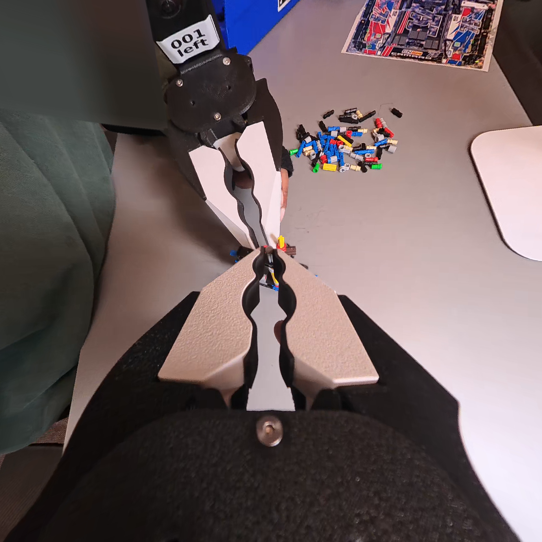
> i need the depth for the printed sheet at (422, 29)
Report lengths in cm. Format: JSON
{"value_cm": 35.0}
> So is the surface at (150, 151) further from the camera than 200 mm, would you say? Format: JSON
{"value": true}
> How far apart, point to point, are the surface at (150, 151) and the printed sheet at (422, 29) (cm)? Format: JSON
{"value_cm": 45.6}
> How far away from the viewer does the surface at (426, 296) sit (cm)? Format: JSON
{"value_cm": 23.3}
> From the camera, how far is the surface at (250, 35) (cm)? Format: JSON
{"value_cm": 35.9}
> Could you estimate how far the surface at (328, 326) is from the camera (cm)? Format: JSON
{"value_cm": 8.0}
